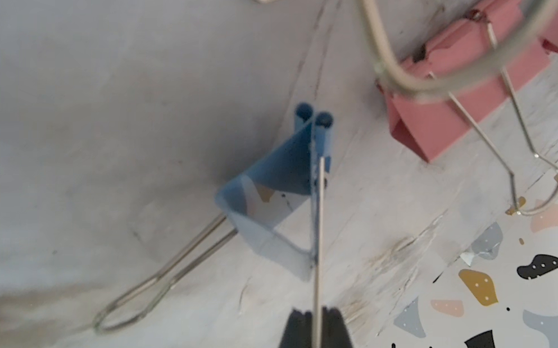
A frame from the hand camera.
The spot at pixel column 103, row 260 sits 98 mm from the camera.
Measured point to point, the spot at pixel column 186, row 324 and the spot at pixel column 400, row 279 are 184 mm apart.
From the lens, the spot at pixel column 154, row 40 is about 65 mm away.
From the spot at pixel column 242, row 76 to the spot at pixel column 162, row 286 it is 67 mm.
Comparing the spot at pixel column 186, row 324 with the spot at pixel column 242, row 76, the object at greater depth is the spot at pixel column 186, row 324.
